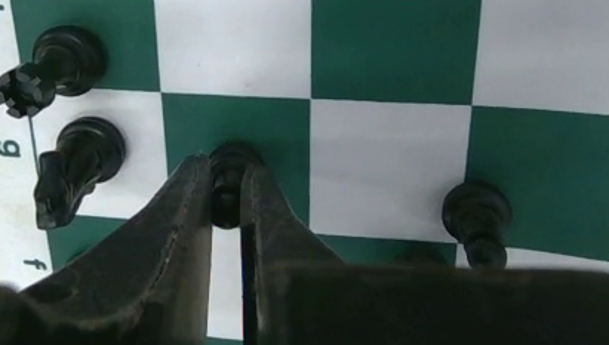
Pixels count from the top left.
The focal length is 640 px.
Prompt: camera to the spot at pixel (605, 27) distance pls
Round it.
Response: about 14 cm

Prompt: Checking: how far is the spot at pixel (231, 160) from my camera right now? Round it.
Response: about 16 cm

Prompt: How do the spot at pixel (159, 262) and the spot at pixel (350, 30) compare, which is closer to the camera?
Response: the spot at pixel (159, 262)

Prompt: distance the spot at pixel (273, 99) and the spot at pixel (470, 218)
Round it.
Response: about 5 cm

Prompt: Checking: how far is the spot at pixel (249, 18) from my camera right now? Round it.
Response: about 14 cm

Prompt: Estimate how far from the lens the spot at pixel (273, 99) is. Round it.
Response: about 15 cm

